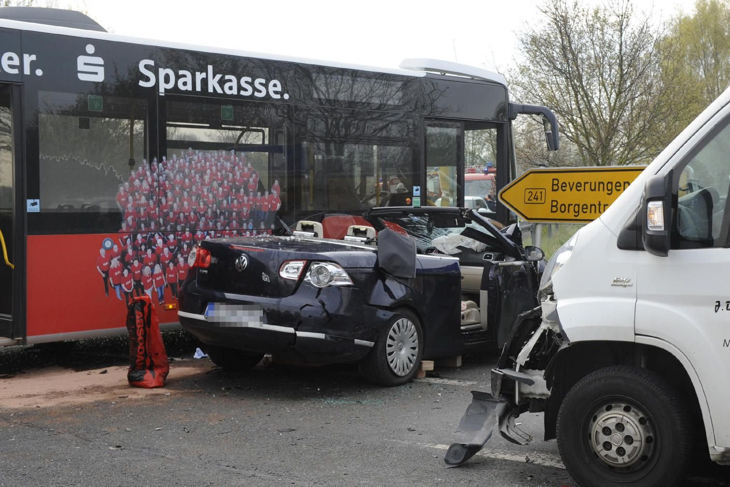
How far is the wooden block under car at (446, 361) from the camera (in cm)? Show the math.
Opposite edges: (435, 364), (462, 361)
Physical size ≈ 26.8 cm
Apparent size = √((462 − 435)² + (364 − 361)²) = 27 px
Focal length ≈ 880 px
Distance = focal length × physical size / apparent size = 880 × 26.8 / 27 = 873.5 cm
